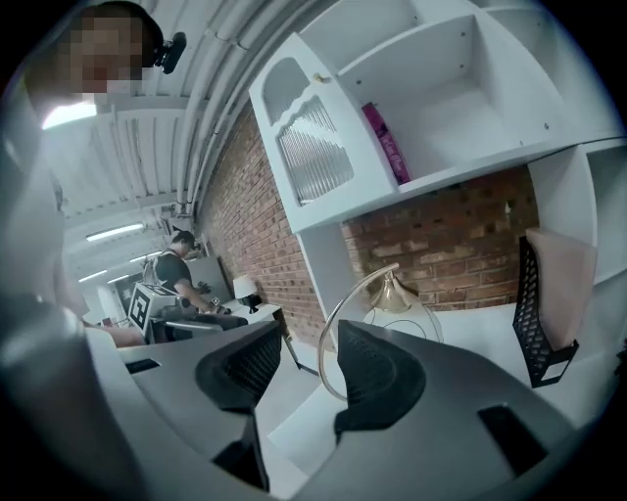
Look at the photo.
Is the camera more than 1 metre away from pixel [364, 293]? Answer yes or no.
No

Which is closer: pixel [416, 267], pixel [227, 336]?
Pixel [227, 336]

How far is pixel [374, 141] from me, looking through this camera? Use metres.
0.237 metres

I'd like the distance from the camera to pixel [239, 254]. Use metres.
1.612 metres

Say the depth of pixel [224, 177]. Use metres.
1.446 metres

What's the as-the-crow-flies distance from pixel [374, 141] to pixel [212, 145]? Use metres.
1.781 metres

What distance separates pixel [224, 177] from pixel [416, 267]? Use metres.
1.893 metres

